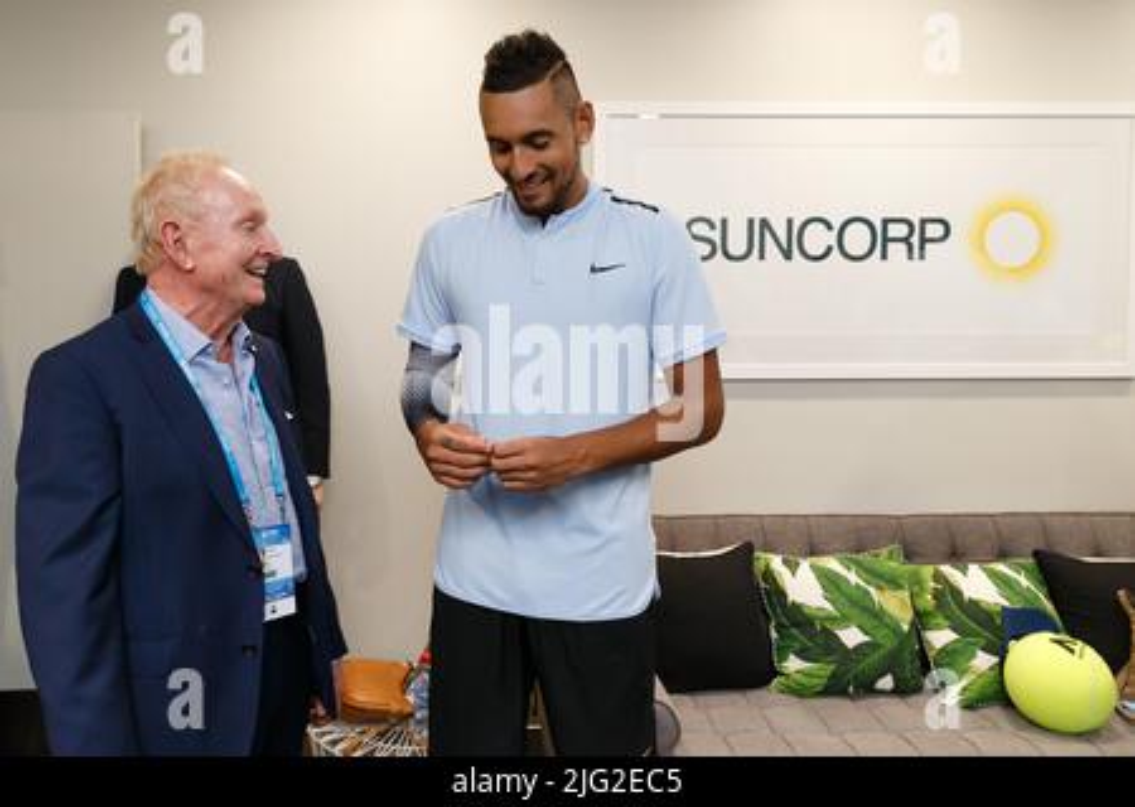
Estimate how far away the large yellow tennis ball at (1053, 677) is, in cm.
243.9
